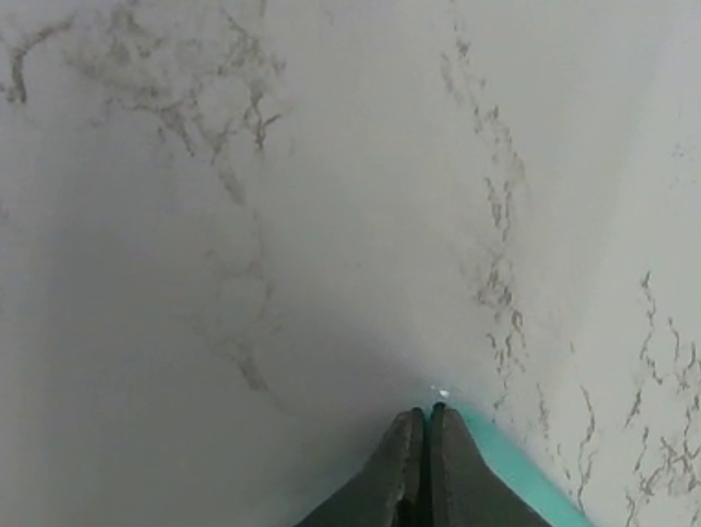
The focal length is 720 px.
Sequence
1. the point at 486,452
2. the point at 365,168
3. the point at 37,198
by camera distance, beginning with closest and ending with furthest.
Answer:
the point at 37,198 < the point at 365,168 < the point at 486,452

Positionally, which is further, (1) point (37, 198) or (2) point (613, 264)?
(2) point (613, 264)

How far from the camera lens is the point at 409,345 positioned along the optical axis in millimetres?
147

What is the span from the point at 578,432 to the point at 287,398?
7.9cm

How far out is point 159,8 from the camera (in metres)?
0.12

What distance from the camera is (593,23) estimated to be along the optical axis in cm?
15.6

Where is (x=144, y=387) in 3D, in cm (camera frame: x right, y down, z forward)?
(-3.5, 2.1, 12.5)

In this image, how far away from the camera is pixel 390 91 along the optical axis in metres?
0.14

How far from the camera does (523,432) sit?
164 millimetres

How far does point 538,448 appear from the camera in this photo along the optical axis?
0.17m

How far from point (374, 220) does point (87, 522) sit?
0.241ft

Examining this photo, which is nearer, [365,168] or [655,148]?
[365,168]

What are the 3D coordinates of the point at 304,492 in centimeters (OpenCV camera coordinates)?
(-0.9, 4.5, 14.1)

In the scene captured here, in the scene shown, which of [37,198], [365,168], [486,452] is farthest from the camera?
[486,452]

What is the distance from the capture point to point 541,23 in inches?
5.91

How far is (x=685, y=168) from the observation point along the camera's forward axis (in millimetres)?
175

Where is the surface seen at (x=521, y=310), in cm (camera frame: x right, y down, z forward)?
(3.8, 1.0, 15.9)

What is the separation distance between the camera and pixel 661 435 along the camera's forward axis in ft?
0.61

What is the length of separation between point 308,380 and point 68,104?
0.06 m

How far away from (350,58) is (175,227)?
43 millimetres

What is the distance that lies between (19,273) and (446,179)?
78mm

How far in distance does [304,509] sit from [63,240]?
0.221 ft

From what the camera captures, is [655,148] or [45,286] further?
[655,148]
